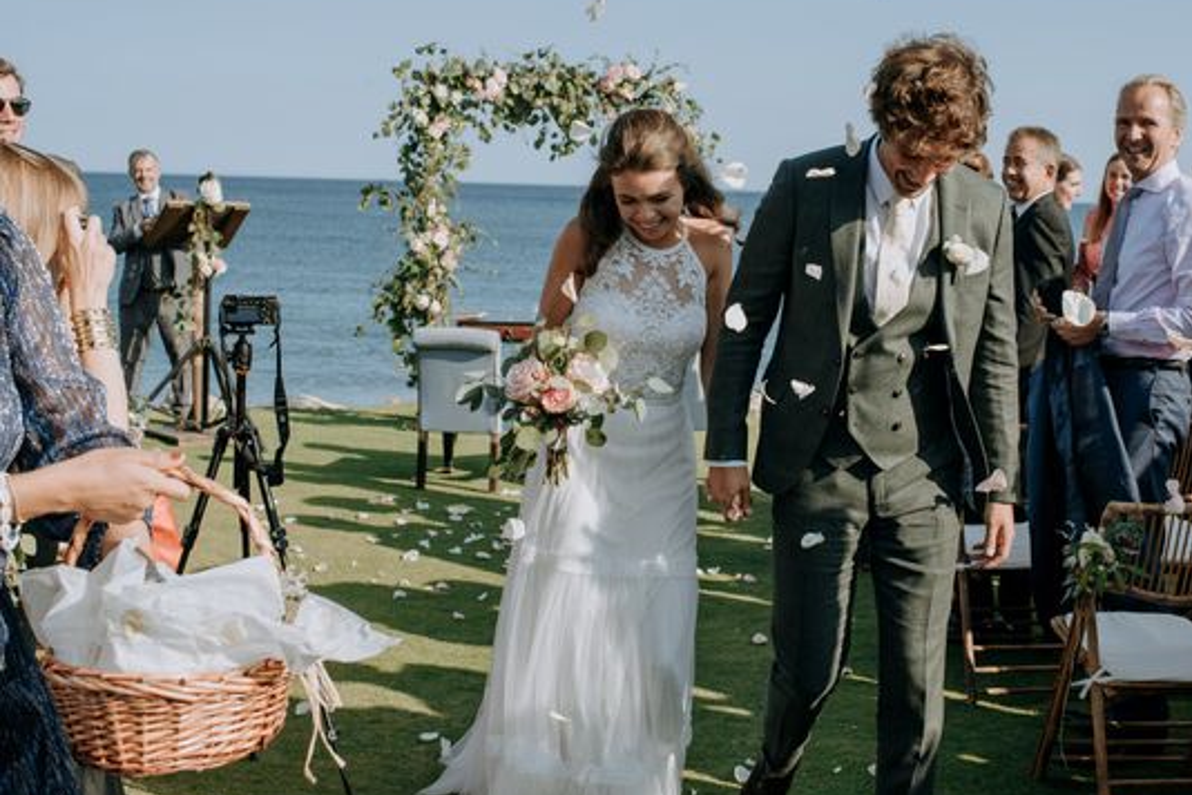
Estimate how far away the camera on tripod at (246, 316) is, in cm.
642.2
